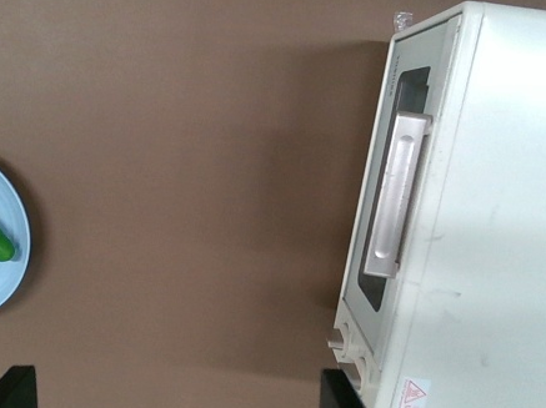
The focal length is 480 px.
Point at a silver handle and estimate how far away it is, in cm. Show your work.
Location: (410, 127)
Endpoints: (377, 276), (415, 113)
Size in the image = √((415 − 377)² + (276 − 113)²) = 167 px
True size ≈ 13.2 cm
Depth = focal length × true size ÷ size in the image = 480 × 13.2 ÷ 167 = 37.9 cm
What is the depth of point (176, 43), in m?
0.54
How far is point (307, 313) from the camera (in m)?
0.60
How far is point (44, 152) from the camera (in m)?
0.57
